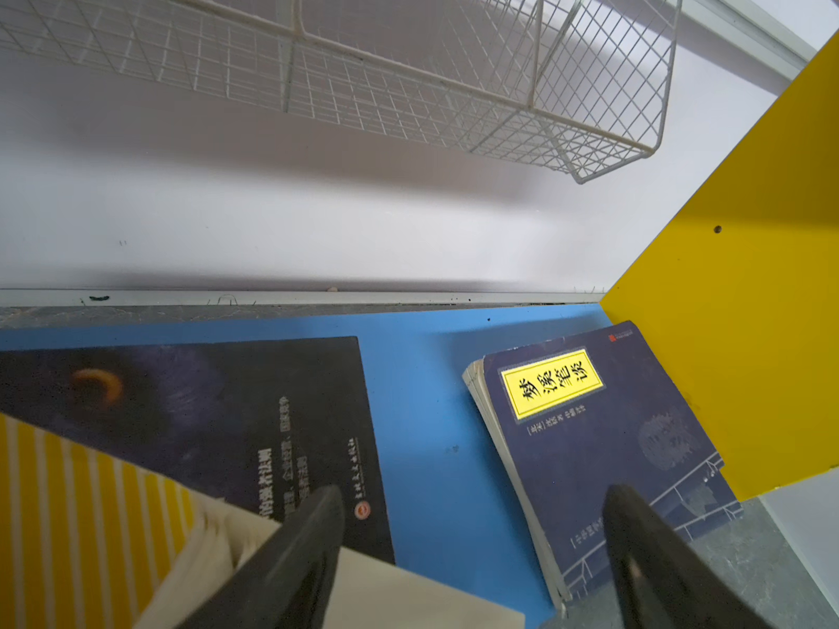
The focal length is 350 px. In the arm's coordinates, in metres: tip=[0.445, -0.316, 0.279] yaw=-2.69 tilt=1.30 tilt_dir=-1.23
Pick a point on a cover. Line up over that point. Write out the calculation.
Cover: pixel (597, 420)
Spot straight below the gripper: (375, 597)
Error right in the picture ≈ 0.137 m
Error up in the picture ≈ 0.098 m
Picture right, in the arm's axes = (cos(yaw), sin(yaw)) = (cos(-2.69), sin(-2.69)) = (-0.900, -0.436)
Picture up, in the arm's axes = (-sin(yaw), cos(yaw)) = (0.436, -0.900)
Move = error right * picture right + error up * picture up = 0.137 * (-0.900, -0.436) + 0.098 * (0.436, -0.900) = (-0.081, -0.148) m
Goal = tip + move = (0.445, -0.316) + (-0.081, -0.148) = (0.364, -0.464) m
Distance to move = sqrt((-0.081)^2 + (-0.148)^2) = 0.169 m
Lined up already (within 0.02 m)? 0.169 >= 0.02, so no
